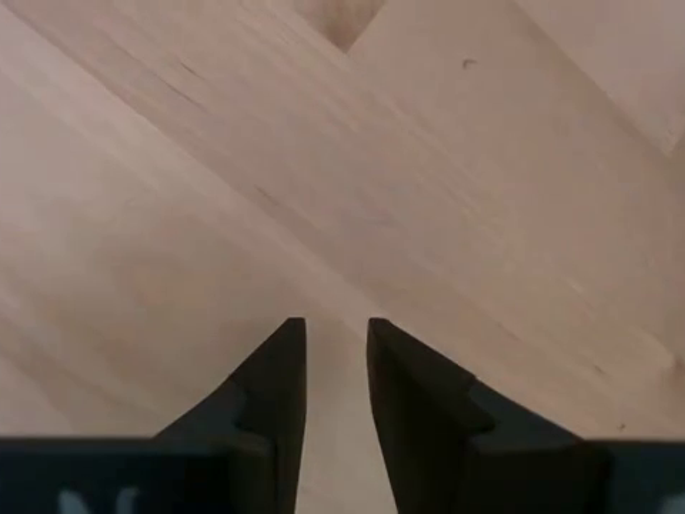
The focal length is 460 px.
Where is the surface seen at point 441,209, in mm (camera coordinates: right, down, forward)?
(26, -13, 128)

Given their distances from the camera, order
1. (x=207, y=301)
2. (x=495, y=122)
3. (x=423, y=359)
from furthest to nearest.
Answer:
(x=495, y=122), (x=207, y=301), (x=423, y=359)

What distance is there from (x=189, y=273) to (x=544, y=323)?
0.100 metres

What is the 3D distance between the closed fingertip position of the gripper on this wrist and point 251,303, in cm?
2.3

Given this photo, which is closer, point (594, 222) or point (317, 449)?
point (317, 449)

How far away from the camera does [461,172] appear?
131 millimetres

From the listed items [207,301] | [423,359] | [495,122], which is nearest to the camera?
[423,359]

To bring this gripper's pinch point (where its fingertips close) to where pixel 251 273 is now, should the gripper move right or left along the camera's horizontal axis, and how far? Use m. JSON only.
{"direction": "left", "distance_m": 0.022}

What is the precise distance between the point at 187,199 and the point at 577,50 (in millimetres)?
123

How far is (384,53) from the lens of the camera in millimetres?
124

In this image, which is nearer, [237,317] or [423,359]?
[423,359]

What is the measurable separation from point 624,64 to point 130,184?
0.489 feet

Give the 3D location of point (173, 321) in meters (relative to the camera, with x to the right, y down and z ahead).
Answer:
(-0.040, 0.015, 0.105)

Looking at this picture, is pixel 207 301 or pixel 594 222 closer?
pixel 207 301

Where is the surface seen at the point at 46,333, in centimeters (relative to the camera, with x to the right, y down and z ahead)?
(-6.6, 1.7, 9.6)

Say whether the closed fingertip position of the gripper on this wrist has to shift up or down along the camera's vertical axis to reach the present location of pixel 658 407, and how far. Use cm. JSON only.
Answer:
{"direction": "down", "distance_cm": 2.7}

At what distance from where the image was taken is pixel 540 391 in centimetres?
13.7

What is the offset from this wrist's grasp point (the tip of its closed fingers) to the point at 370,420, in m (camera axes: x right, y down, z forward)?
(0.007, 0.023, 0.010)

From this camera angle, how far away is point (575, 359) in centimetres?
14.1

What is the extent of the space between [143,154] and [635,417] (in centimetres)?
15.9

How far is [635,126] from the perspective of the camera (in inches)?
5.91

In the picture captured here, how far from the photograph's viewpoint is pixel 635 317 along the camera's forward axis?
14.8 cm

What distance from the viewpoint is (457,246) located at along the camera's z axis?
0.129 meters

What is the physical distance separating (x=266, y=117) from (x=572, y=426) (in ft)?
0.402

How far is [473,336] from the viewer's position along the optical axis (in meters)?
0.130

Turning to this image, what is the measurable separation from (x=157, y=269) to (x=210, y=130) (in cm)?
3.6

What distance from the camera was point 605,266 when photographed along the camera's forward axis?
145mm
